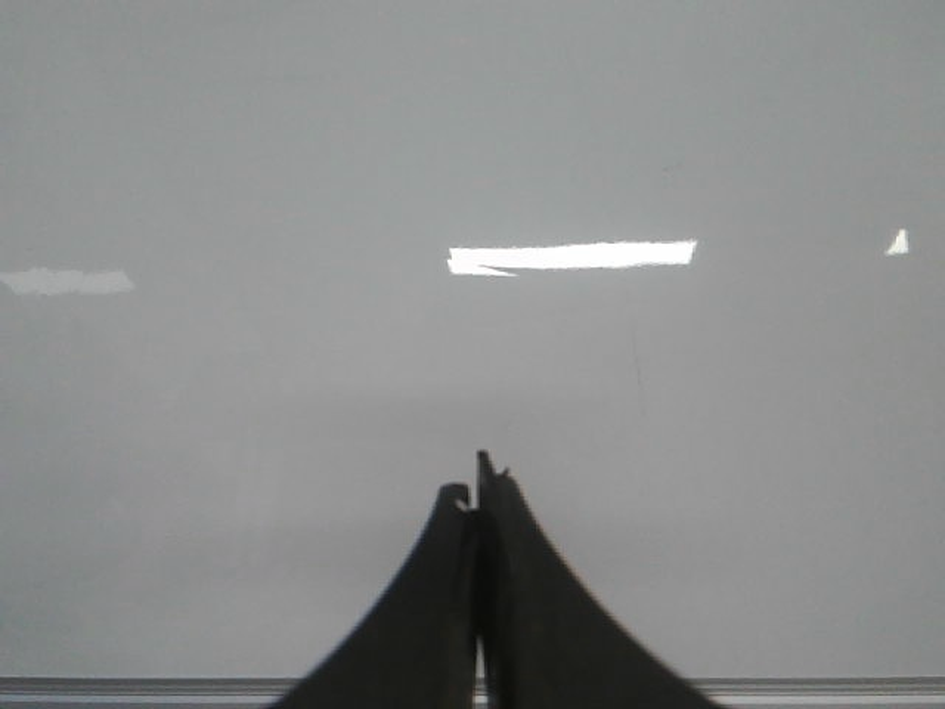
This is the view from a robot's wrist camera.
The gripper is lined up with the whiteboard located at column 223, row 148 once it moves 12.6cm to the left and 3.2cm up.
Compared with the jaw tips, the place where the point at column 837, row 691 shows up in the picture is lower.
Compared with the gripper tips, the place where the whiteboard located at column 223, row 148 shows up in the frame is higher.
